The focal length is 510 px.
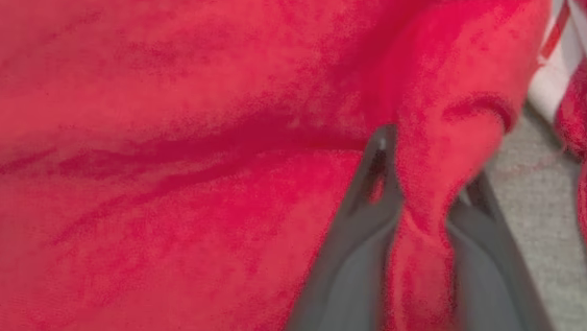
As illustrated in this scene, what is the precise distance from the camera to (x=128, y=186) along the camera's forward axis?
0.121 metres

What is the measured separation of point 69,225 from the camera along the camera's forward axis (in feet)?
0.398

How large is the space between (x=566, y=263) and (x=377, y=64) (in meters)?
0.064

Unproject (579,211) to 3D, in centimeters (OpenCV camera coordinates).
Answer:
(6.8, 1.2, 11.4)

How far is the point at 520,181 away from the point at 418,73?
0.047m

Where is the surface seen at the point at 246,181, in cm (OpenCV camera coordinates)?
(-1.0, 0.3, 12.1)

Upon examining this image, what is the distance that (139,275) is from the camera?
0.119 metres

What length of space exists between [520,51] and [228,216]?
70 mm

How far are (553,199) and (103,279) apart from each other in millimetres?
102

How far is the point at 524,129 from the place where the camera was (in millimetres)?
127

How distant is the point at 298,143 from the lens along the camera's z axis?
0.383 feet

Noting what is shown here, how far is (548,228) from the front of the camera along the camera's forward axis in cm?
11.5

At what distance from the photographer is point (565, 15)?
13.5cm

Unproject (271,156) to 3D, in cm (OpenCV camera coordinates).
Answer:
(-0.5, -0.2, 12.0)

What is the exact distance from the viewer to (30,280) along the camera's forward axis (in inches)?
4.72

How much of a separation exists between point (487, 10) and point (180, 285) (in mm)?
83

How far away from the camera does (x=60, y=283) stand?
121 mm
